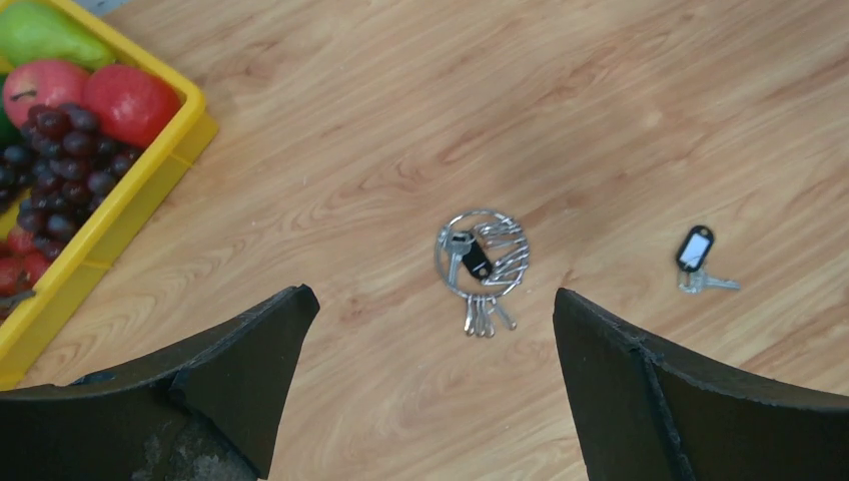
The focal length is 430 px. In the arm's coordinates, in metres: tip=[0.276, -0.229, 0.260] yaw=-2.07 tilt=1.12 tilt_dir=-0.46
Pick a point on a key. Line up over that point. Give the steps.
Key: at (458, 243)
Spot straight below the gripper: (454, 326)
Gap right in the image ~ 0.004 m
Gap up in the image ~ 0.076 m
Image right, in the arm's axes = (cos(yaw), sin(yaw)) = (cos(-2.07), sin(-2.07)) = (-0.479, -0.878)
Image up, in the arm's axes = (-sin(yaw), cos(yaw)) = (0.878, -0.479)
Move = gap right * image right + gap up * image up = 0.004 * (-0.479, -0.878) + 0.076 * (0.878, -0.479) = (0.065, -0.040) m
Goal = tip + move = (0.276, -0.229) + (0.065, -0.040) = (0.341, -0.269) m
Length of the move = sqrt(0.065**2 + (-0.040)**2) = 0.076 m
Lined up to begin with (within 0.02 m)? 0.076 >= 0.02, so no
